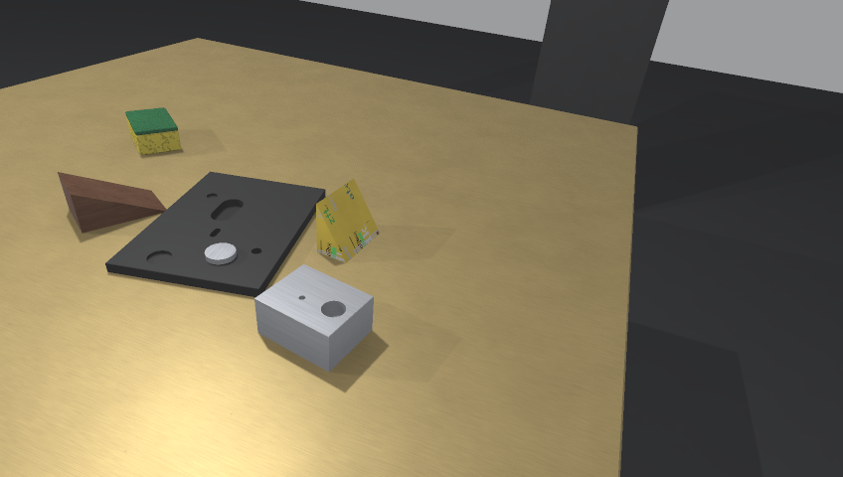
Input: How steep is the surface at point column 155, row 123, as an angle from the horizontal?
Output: around 0 degrees
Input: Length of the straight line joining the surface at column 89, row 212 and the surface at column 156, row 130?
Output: around 21.1 cm
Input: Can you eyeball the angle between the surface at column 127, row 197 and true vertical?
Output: around 62 degrees
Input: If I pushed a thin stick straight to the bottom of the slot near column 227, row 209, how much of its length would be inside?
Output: around 0.9 cm
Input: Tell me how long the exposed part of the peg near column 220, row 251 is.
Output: around 0.6 cm
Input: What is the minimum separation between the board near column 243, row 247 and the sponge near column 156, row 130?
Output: around 10.8 cm
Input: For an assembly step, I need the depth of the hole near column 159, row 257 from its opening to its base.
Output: around 0.4 cm
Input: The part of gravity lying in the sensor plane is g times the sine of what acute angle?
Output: around 57 degrees
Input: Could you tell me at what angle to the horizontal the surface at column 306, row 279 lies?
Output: around 0 degrees
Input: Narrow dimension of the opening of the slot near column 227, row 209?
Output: around 2.7 cm
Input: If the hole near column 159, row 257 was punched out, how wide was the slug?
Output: around 2.5 cm
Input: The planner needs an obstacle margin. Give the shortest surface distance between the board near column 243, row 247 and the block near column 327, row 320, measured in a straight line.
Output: around 3.4 cm
